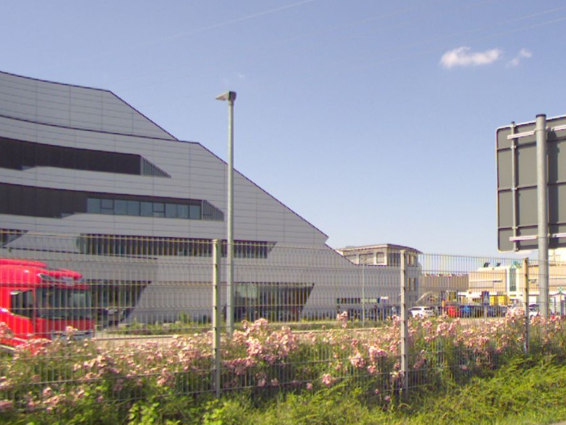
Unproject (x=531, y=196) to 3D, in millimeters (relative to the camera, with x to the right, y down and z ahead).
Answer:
(4591, -305, 12089)

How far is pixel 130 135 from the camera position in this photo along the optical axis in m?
72.8

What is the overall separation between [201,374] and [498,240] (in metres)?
7.52

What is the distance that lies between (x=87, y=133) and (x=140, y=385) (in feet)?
222

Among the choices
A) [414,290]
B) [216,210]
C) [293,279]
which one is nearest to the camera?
[293,279]

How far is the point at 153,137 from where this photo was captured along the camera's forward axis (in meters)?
73.7

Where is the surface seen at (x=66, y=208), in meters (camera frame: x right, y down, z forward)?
(-20.54, -0.24, 69.65)

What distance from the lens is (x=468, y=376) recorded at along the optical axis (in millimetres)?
8462

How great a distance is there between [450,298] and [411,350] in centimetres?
92

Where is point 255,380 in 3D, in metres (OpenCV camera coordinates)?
(-0.27, 1.68, 7.02)

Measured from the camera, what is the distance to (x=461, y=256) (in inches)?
344

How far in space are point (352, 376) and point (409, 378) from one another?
122cm

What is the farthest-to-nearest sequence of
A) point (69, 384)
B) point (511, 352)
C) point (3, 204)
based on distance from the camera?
point (3, 204), point (511, 352), point (69, 384)

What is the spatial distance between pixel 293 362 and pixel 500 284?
3.50 meters

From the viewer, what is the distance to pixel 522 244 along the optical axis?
12.2 m

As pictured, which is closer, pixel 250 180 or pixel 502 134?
pixel 502 134

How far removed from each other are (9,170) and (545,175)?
205 feet

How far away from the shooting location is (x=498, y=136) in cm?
1276

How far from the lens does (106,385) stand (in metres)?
6.36

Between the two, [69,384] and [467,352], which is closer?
[69,384]

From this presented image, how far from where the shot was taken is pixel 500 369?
27.1ft

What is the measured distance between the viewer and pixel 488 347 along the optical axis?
897 cm

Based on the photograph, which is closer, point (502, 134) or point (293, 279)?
point (293, 279)
